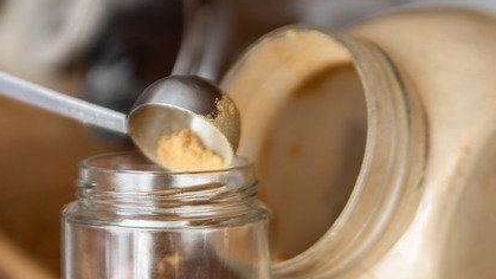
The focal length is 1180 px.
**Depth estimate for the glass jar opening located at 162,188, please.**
0.416m

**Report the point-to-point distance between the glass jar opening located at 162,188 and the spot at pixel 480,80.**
0.118m

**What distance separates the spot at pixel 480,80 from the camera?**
0.417m

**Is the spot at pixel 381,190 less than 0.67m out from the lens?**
yes

